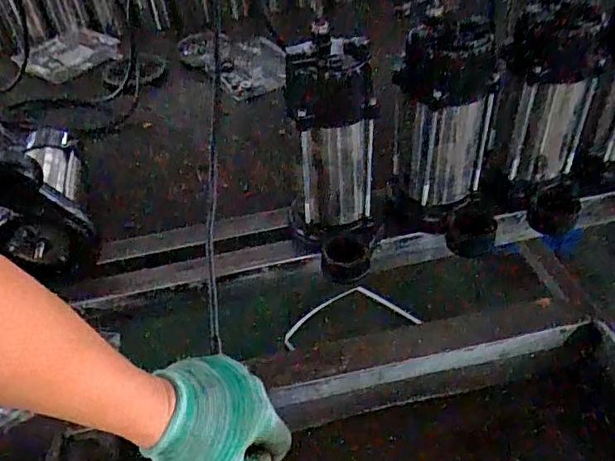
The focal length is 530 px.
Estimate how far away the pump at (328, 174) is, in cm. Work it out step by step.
Edges: (330, 35), (339, 283)
Physical span: about 29.1 cm
Span in the image = sqrt((339 - 330)^2 + (283 - 35)^2) = 248 px
Distance from the camera = focal length * physical span / span in the image = 530 * 29.1 / 248 = 62.2 cm
